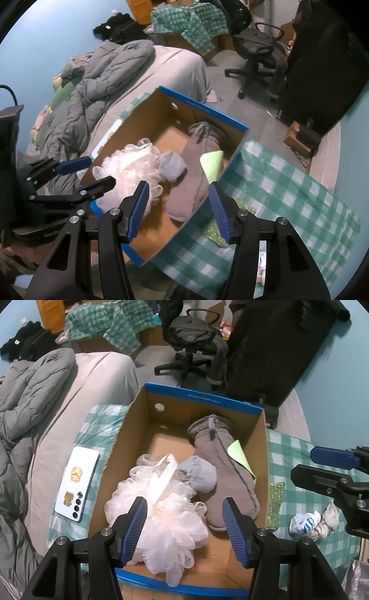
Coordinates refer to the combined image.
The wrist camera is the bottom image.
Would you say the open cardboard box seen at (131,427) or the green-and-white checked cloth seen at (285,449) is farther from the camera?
The green-and-white checked cloth.
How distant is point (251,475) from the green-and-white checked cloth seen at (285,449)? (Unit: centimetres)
18.6 cm.
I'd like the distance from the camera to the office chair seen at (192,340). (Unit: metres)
0.858 m.
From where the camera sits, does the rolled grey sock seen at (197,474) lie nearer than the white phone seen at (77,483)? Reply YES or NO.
YES.
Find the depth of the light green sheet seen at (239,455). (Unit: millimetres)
259 mm.
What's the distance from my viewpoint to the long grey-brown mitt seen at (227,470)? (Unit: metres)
0.252 m.
